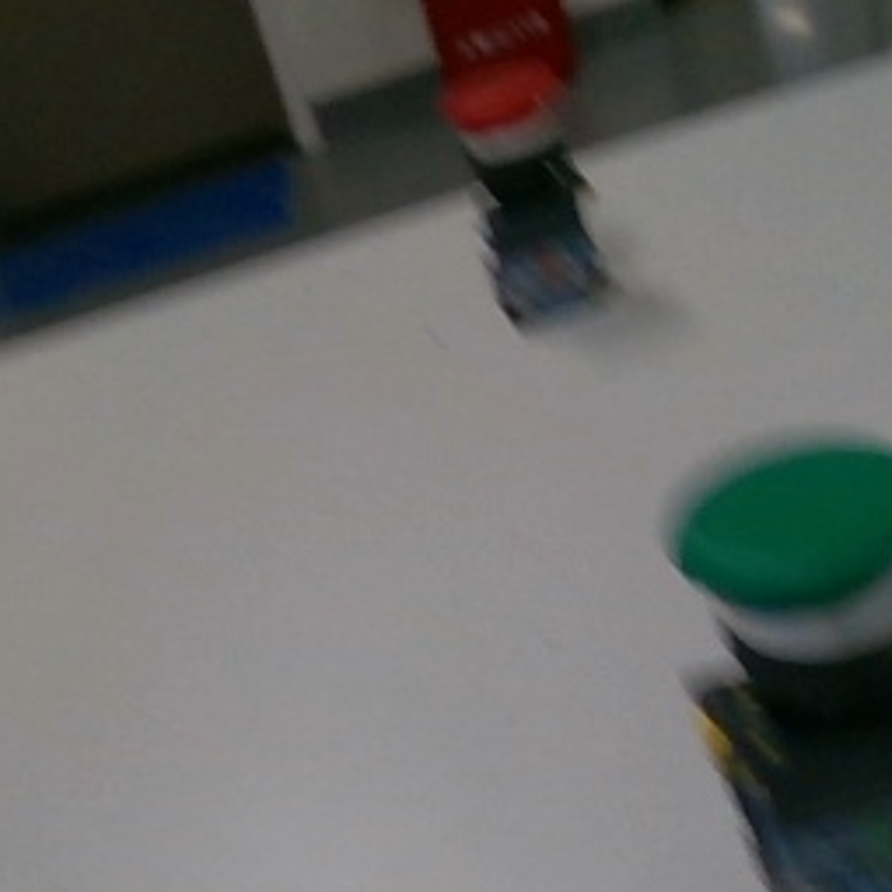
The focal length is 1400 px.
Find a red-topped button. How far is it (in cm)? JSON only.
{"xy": [505, 96], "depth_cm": 44.4}
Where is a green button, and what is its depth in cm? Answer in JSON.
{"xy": [795, 533], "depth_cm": 19.9}
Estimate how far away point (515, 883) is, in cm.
26.9
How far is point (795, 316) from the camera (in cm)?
42.0
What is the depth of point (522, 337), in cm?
46.4
